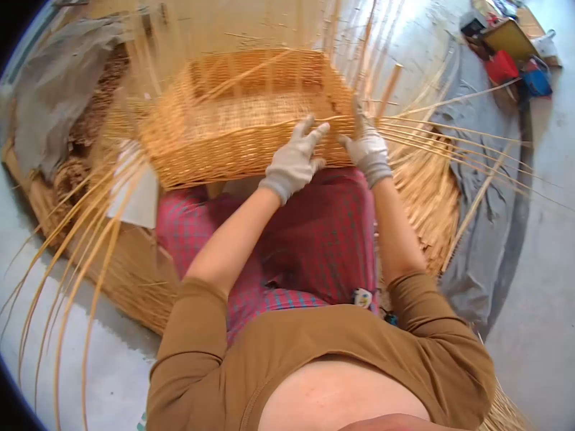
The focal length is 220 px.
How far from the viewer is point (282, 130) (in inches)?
18.24

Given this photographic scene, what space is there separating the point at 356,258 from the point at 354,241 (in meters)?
0.041

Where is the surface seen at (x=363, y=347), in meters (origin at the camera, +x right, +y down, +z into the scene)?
(0.083, 0.154, 0.212)

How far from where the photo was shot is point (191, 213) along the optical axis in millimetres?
464

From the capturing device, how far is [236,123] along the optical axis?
0.675 meters

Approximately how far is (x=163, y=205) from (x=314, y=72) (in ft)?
2.462

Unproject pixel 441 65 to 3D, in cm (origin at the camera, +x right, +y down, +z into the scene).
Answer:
(92.1, -94.5, 88.2)

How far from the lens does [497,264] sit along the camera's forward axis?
81.9 centimetres

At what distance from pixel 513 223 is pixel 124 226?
83.13 inches

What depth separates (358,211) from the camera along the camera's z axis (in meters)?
0.467

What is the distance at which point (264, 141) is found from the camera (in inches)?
18.93

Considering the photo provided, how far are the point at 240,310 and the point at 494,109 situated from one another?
179.5 centimetres

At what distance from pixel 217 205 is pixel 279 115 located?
367 millimetres

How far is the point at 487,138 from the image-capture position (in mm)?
853

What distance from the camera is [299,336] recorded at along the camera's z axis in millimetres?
233

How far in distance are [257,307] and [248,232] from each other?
23.4 centimetres

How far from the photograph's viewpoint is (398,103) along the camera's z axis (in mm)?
878

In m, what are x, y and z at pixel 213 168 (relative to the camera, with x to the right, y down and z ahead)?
(-0.181, -0.113, 0.513)
